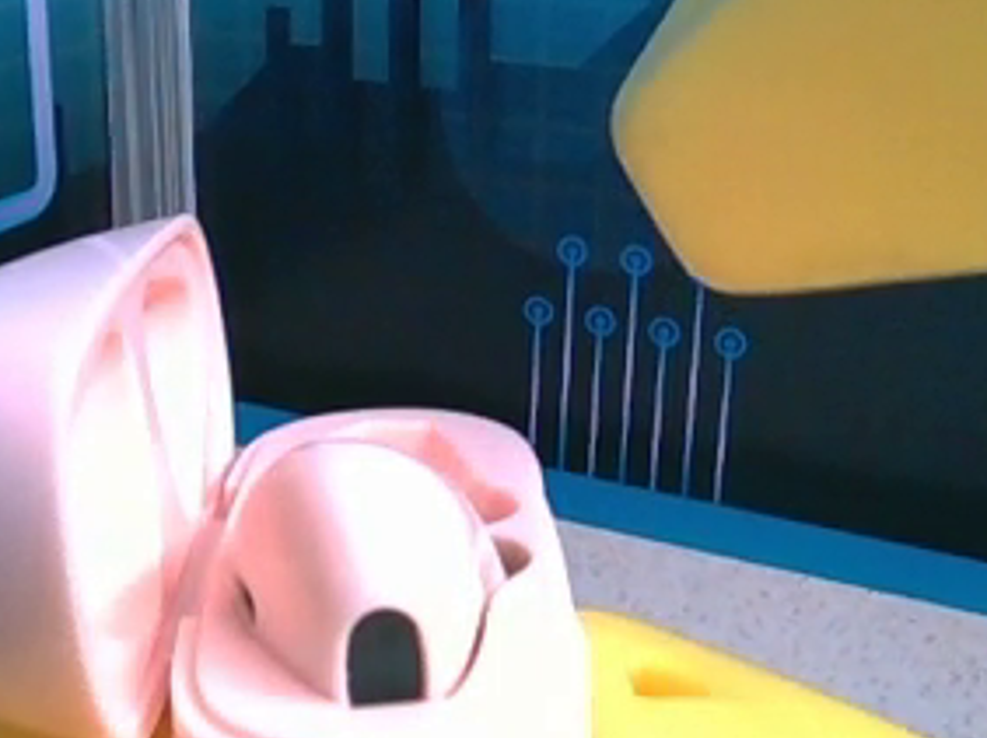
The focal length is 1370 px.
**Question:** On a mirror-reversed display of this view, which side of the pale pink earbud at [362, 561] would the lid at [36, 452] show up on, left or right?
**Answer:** Right.

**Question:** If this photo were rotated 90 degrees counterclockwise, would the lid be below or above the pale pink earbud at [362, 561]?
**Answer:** Below.

